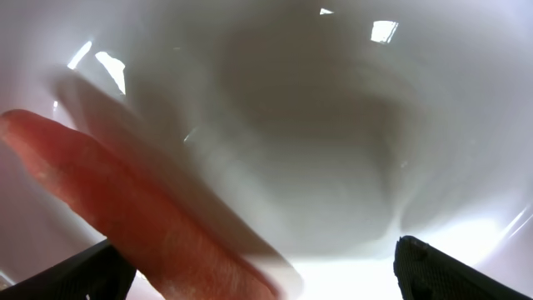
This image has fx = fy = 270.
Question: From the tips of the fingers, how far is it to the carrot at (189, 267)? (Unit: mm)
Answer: around 26 mm

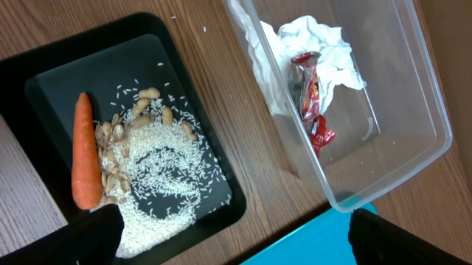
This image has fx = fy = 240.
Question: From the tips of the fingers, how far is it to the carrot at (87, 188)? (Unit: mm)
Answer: around 243 mm

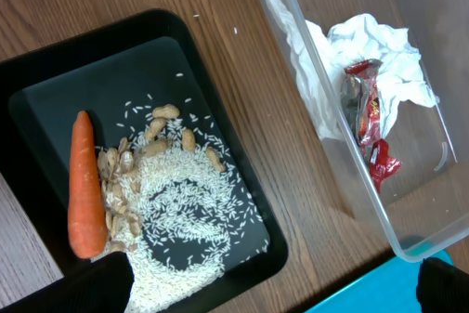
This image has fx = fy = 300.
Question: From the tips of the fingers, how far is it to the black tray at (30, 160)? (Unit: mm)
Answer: around 292 mm

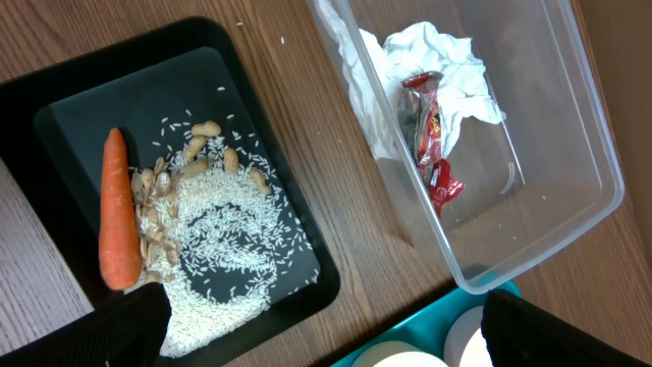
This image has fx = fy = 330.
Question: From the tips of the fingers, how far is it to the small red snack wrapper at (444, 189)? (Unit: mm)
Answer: around 251 mm

